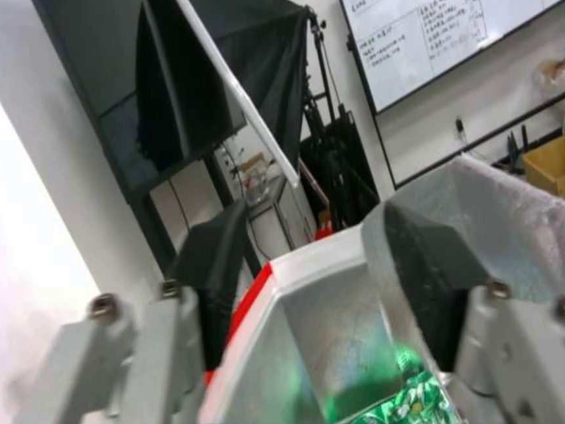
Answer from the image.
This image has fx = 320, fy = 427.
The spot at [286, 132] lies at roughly 1148 millimetres from the camera.
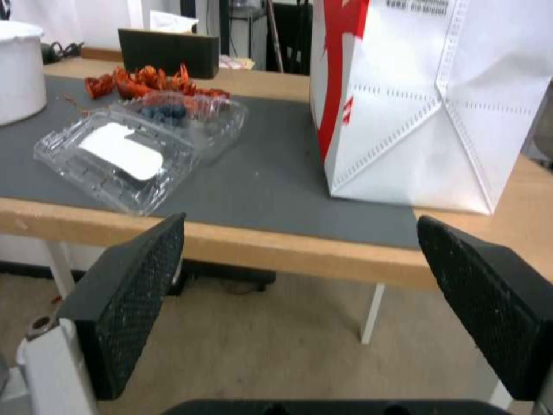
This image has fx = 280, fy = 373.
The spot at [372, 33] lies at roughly 265 millimetres from the camera.
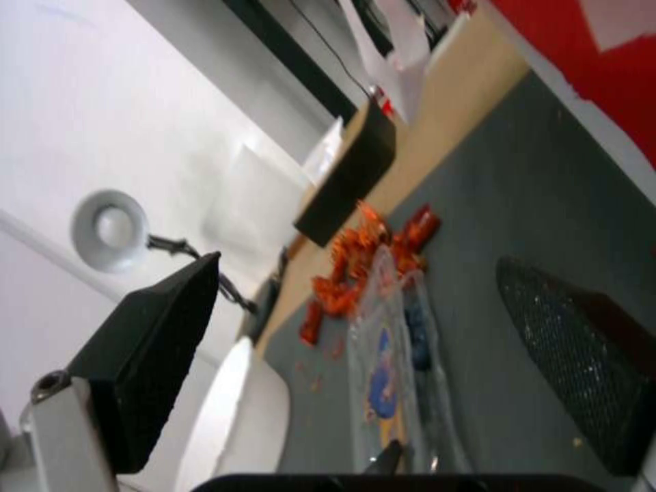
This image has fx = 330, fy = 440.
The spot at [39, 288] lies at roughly 1108 millimetres from the camera.
